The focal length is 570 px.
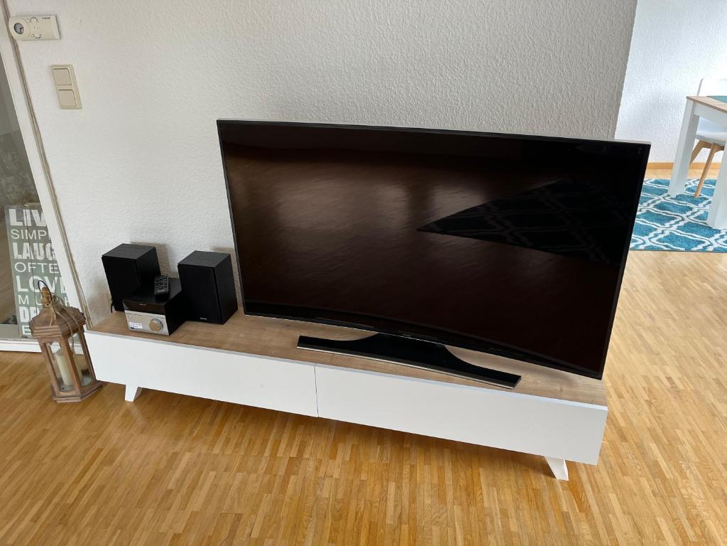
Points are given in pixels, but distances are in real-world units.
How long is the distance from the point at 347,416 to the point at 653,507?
1.05m

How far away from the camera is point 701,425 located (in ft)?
7.20

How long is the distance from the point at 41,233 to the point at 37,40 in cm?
86

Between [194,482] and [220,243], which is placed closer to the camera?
[194,482]

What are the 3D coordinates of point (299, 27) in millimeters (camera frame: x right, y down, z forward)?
(-220, -838, 1938)

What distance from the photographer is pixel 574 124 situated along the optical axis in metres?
1.89

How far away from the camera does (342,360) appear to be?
6.62 ft

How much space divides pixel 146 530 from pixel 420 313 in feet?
3.69

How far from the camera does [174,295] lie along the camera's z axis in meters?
2.21

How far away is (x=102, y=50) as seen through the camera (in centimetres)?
211

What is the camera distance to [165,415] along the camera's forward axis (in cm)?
232

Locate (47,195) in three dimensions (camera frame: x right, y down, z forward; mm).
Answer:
(-1342, -328, 2412)

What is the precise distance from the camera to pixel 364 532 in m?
1.79

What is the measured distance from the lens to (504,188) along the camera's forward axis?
5.40ft

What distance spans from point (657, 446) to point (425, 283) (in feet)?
3.59

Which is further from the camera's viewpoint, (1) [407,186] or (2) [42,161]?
(2) [42,161]

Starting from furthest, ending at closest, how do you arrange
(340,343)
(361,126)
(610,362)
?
(610,362), (340,343), (361,126)

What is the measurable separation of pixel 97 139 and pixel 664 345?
2.68 m

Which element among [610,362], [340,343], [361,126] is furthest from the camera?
[610,362]

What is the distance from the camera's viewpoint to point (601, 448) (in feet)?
6.95

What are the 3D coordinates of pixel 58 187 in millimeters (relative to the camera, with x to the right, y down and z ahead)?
(-1295, -363, 2408)

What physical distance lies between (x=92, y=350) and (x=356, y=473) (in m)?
1.17

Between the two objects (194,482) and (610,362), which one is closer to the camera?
(194,482)
